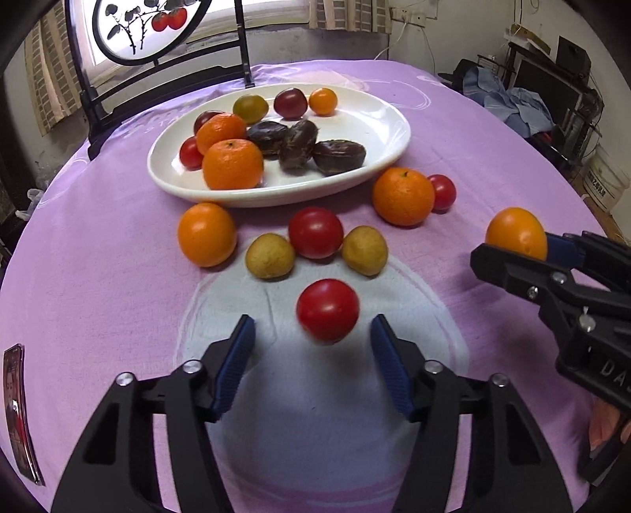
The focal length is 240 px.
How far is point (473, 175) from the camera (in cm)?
19.6
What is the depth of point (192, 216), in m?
0.13
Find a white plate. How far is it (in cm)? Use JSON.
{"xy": [362, 118], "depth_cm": 24.4}
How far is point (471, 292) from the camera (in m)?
0.13
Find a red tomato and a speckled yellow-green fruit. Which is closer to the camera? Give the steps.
Red tomato: pixel (327, 307), depth: about 10.6 cm
Speckled yellow-green fruit: pixel (364, 248), depth: about 12.6 cm
Comparison: 10.6 < 12.6
Answer: red tomato
